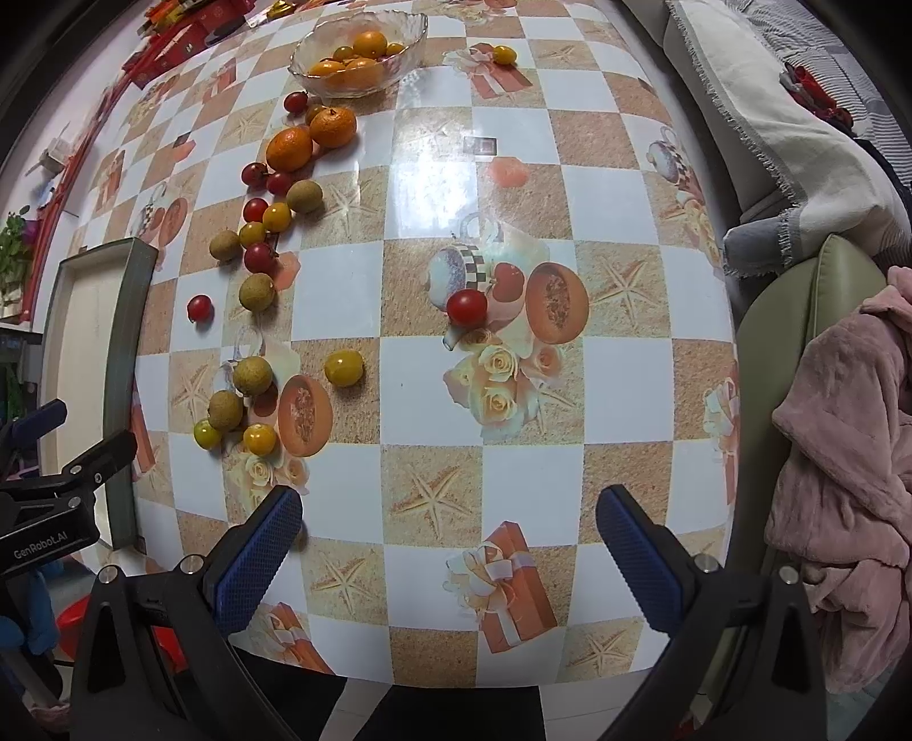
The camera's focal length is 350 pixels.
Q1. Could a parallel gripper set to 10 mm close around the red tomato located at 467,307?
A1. no

